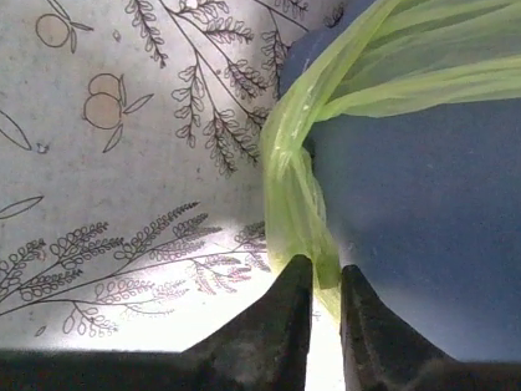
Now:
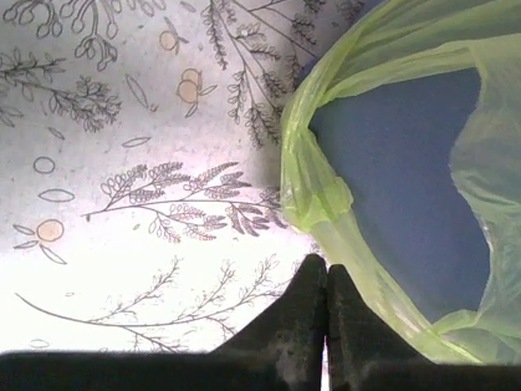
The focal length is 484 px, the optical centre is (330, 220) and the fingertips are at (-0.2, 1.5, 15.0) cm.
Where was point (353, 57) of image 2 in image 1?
[374, 49]
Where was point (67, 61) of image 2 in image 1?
out of view
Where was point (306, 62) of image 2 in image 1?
[293, 39]
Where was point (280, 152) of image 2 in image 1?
[261, 178]
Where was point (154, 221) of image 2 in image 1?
[71, 314]
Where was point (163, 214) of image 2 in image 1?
[84, 302]
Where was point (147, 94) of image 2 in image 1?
[25, 126]
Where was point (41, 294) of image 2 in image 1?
out of view
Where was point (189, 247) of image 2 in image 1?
[133, 333]
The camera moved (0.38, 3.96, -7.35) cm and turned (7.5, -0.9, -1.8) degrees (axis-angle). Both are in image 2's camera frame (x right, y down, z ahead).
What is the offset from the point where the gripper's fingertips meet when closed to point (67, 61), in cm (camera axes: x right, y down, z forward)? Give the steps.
In image 1: out of view, so can't triangulate
Estimated depth ~ 16.1 cm
Right of the camera ~ -8.9 cm
Down from the camera ~ -5.4 cm
From the fingertips = (right, down, depth) - fingertips = (-8.9, -5.4, 16.1) - (-0.2, 1.5, 15.0) = (-8.7, -6.9, 1.1) cm
Would closing now pinch that exact spot? no
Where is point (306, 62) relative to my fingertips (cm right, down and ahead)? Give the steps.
In image 1: (293, 39)
Lens distortion: small
With the camera's turn undone = (293, 39) rotated by (-7.5, 0.9, 1.8) degrees = (306, 107)
Disparity in y = 107 - 62 = 45 px
Pixels from centre = 107 - 220 = -113 px
Depth = (focal length * move down - pixels from centre * move ahead) / disparity = (484 * 3.96 - (-113) * (-7.35)) / 45 = (1916.64 - 830.55) / 45 = 1086.09 / 45 = 24.1 cm
Right of the camera = (x - centre x) * depth / focal length = (306 - 330) * 24.1 / 484 = -1.2 cm
Down from the camera = (y - centre y) * depth / focal length = (62 - 220) * 24.1 / 484 = -7.9 cm
From the fingertips = (right, down, depth) - fingertips = (-1.2, -7.9, 24.1) - (-0.2, 1.5, 15.0) = (-1.0, -9.4, 9.1) cm
Would closing now pinch that exact spot? no
